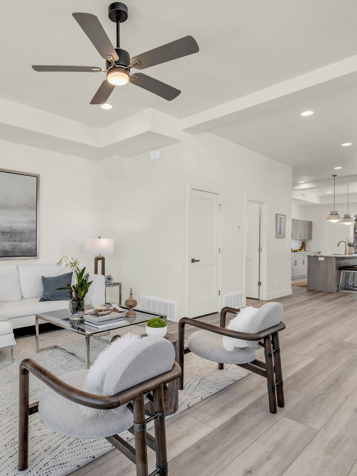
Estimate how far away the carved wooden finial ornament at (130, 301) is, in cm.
338.7
